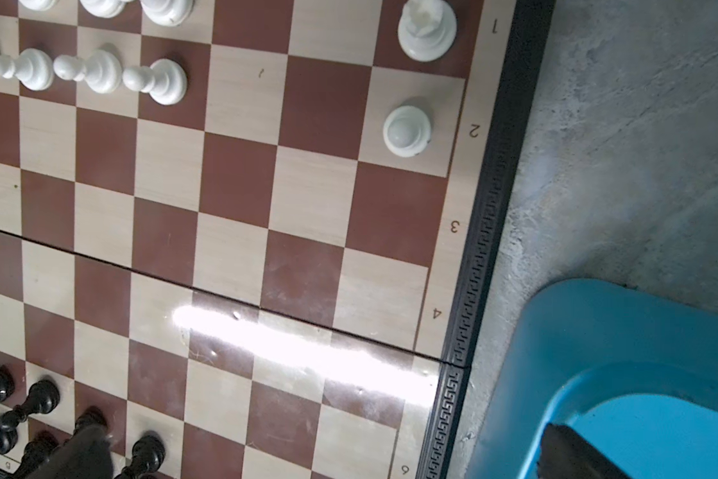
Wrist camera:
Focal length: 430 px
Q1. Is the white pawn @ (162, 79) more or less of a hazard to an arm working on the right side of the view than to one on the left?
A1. less

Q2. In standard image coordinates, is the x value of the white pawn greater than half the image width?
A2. no

